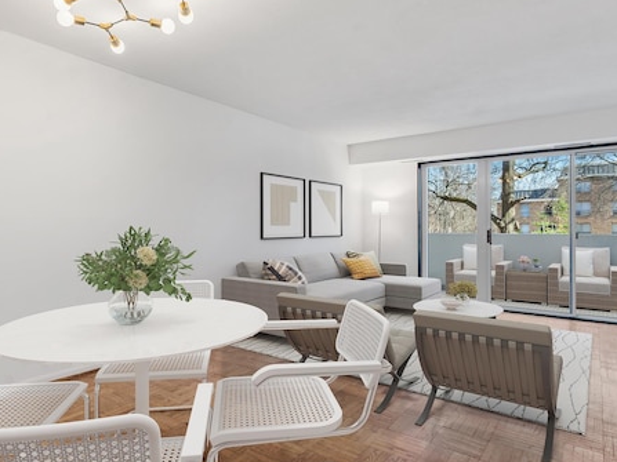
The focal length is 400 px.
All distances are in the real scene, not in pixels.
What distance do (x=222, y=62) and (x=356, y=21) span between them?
3.74ft

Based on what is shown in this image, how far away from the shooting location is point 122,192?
3.24 m

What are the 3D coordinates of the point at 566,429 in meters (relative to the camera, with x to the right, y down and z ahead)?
(1.41, 1.10, 2.48)

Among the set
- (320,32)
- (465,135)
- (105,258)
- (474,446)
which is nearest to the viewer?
(105,258)

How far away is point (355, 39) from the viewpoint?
284 centimetres

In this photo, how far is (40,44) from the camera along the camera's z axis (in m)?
2.65

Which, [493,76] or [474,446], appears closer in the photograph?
[474,446]

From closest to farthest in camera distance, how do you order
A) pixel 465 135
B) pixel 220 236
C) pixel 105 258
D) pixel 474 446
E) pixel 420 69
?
1. pixel 105 258
2. pixel 474 446
3. pixel 420 69
4. pixel 220 236
5. pixel 465 135

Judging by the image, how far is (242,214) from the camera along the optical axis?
14.9 ft

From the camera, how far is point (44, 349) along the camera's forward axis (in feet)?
3.92

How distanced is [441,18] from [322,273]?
3.36 metres

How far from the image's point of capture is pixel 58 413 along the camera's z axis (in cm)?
137

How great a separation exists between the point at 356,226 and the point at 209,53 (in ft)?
14.4

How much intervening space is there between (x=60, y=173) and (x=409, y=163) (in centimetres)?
510

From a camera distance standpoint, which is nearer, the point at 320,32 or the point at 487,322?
the point at 487,322

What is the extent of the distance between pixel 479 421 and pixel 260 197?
314 cm

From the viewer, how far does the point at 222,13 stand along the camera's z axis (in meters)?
2.36

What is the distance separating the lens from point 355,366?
4.56ft

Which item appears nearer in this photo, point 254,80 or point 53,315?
point 53,315

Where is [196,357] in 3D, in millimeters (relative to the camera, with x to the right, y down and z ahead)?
(-583, 651, 2027)

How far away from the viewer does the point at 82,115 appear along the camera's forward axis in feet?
9.63

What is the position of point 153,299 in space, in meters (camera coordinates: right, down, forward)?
(-0.80, 0.35, 1.98)

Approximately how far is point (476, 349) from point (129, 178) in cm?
285
